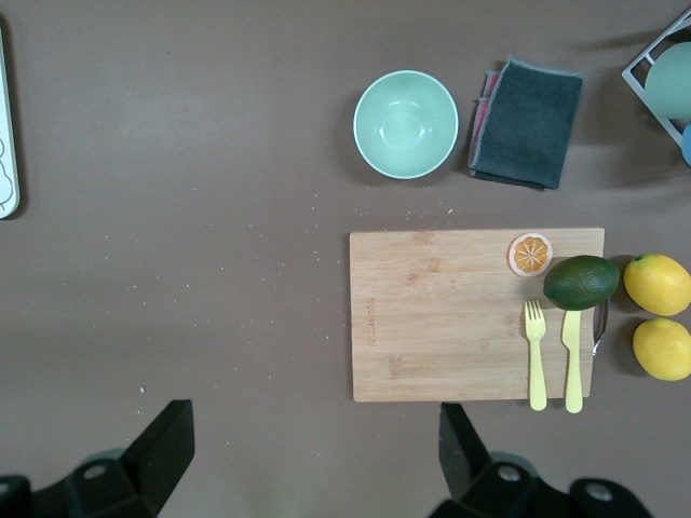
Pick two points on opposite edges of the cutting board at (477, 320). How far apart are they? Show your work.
Actual size ≈ 23.6 cm
Edges: (476, 230), (479, 400)
Apparent size = √((479 − 476)² + (400 − 230)²) = 170 px
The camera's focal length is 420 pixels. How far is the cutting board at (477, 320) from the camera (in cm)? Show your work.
Depth = focal length × actual size ÷ apparent size = 420 × 23.6 ÷ 170 = 58.3 cm
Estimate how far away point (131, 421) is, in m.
0.614
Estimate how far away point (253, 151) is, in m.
0.539
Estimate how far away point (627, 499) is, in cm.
9.5
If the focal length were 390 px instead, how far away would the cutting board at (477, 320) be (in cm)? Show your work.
Depth = focal length × actual size ÷ apparent size = 390 × 23.6 ÷ 170 = 54.1 cm
